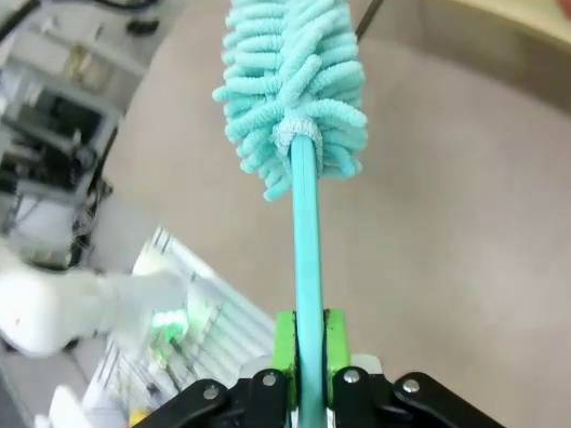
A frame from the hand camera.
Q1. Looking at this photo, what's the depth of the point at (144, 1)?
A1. 57.6 cm

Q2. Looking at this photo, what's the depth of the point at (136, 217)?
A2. 191.5 cm

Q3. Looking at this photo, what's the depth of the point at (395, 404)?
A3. 9.5 cm

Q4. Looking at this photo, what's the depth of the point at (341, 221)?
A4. 49.4 cm

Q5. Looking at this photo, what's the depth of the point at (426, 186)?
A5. 44.9 cm

